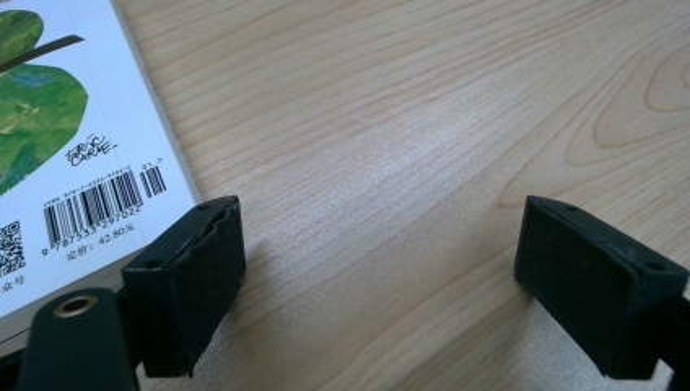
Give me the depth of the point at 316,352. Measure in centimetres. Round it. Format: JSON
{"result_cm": 9}
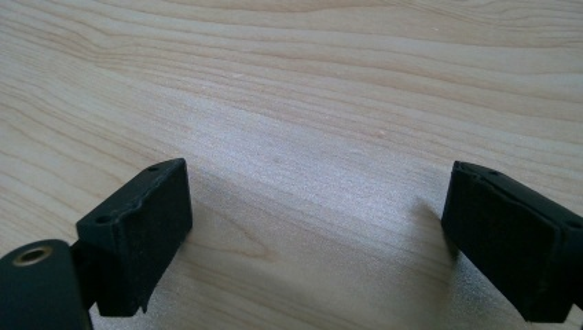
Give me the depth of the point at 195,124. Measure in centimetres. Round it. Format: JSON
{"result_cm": 12}
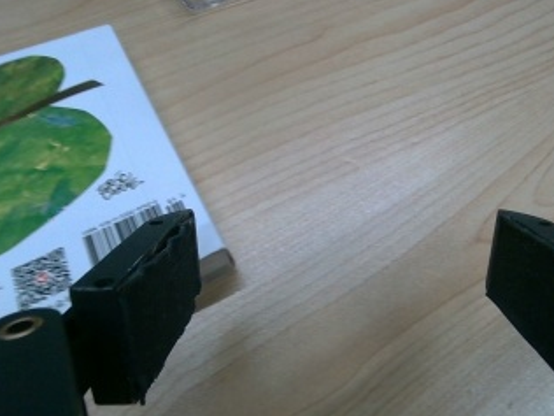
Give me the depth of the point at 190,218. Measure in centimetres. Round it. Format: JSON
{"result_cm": 9}
